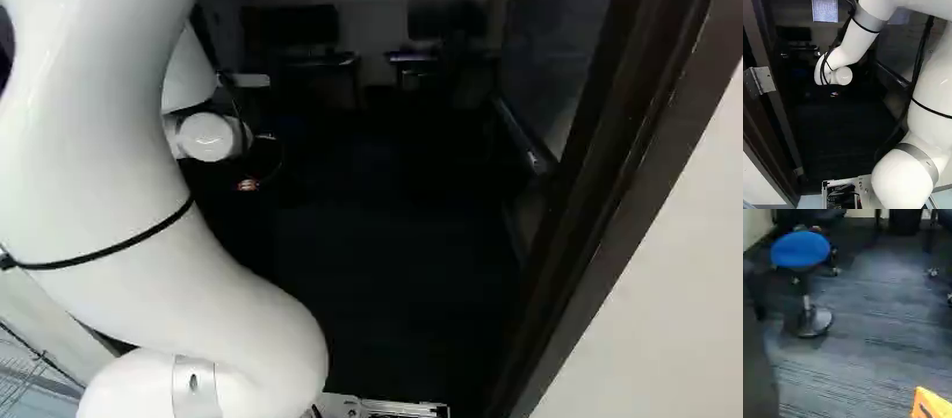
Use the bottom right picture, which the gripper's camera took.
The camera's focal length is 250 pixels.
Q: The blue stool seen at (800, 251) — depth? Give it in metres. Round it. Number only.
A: 1.28
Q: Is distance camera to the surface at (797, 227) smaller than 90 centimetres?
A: No.
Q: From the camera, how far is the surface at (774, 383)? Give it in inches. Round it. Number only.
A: 43
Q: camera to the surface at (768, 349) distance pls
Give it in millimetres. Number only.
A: 1471
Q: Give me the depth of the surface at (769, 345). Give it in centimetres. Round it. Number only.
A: 150
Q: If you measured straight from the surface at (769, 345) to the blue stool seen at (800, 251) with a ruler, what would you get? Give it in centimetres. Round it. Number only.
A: 60
